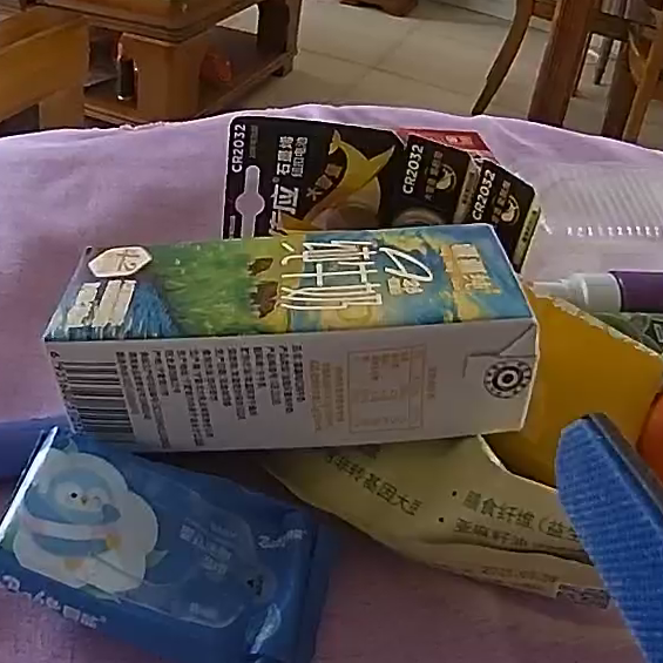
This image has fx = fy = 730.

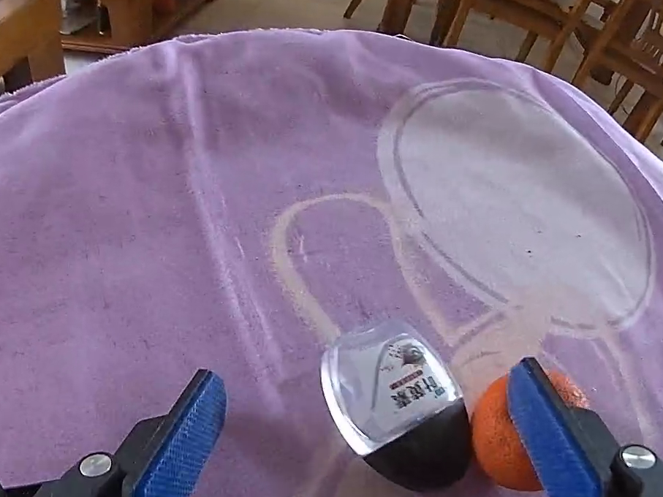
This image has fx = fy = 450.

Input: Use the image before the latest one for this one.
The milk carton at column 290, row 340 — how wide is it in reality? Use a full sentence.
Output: The real width of the milk carton at column 290, row 340 is roughly 55 mm.
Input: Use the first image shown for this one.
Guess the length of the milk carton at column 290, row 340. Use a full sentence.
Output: The longest measurement of the milk carton at column 290, row 340 is around 113 mm.
